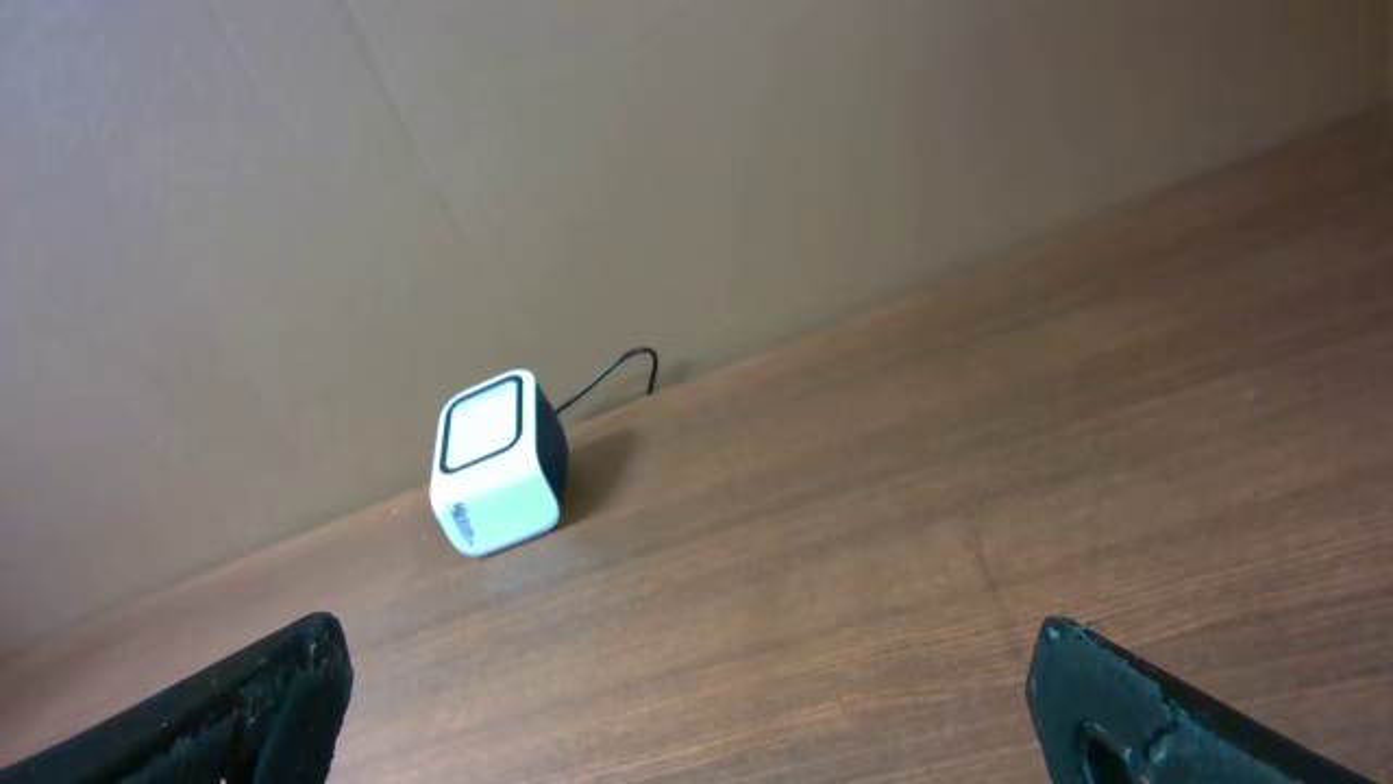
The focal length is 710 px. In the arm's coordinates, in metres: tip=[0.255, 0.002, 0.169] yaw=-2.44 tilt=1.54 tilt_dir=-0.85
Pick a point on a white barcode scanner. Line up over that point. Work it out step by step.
White barcode scanner: pixel (501, 436)
Spot straight below the gripper: below the picture
Gap right in the picture ≈ -0.208 m
Gap up in the picture ≈ 0.380 m
Picture right, in the arm's axes = (cos(yaw), sin(yaw)) = (cos(-2.44), sin(-2.44)) = (-0.764, -0.645)
Picture up, in the arm's axes = (-sin(yaw), cos(yaw)) = (0.645, -0.764)
Move = gap right × picture right + gap up × picture up = -0.208 × (-0.764, -0.645) + 0.380 × (0.645, -0.764) = (0.404, -0.156) m
Goal = tip + move = (0.255, 0.002) + (0.404, -0.156) = (0.659, -0.154) m
Distance to move = √(0.404² + (-0.156)²) = 0.433 m
Lined up already (within 0.02 m)? 0.433 ≥ 0.02, so no
